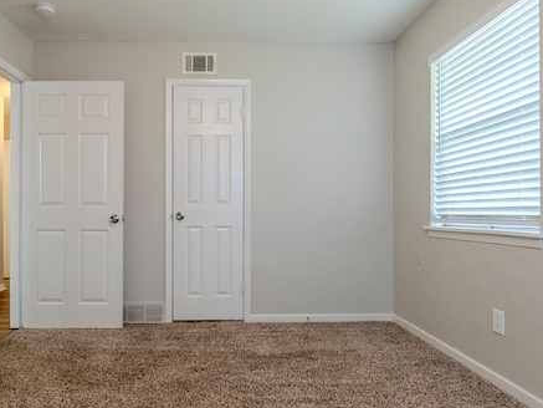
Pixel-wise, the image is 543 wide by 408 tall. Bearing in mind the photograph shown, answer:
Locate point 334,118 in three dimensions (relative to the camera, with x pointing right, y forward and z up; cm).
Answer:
(55, 358, 75)

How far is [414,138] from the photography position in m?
3.26

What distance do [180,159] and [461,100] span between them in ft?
7.03

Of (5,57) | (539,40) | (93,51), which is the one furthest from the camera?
(93,51)

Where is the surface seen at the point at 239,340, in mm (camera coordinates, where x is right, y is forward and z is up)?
(-253, 2879, -1030)

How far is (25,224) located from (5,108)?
2.81 meters

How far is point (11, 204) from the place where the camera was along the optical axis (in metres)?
2.99

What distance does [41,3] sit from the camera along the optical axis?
266 cm

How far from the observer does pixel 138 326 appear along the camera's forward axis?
315 centimetres

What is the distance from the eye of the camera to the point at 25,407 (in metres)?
1.71

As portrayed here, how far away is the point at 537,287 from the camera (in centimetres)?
202

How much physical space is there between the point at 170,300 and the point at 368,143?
2.25 metres

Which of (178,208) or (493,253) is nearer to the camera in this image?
(493,253)

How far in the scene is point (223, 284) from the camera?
3402 millimetres

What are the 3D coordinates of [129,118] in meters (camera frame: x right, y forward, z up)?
(-1.26, 3.32, 0.75)

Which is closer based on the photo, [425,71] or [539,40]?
[539,40]

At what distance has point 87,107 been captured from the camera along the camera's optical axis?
3.09 metres

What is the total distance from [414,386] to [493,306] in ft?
2.08

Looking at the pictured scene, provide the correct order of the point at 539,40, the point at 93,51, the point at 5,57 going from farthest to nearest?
the point at 93,51 → the point at 5,57 → the point at 539,40

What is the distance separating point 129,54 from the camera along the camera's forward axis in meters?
3.33

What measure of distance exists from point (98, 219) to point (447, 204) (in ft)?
8.70

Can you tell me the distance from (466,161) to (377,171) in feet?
3.44

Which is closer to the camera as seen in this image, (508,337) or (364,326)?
(508,337)
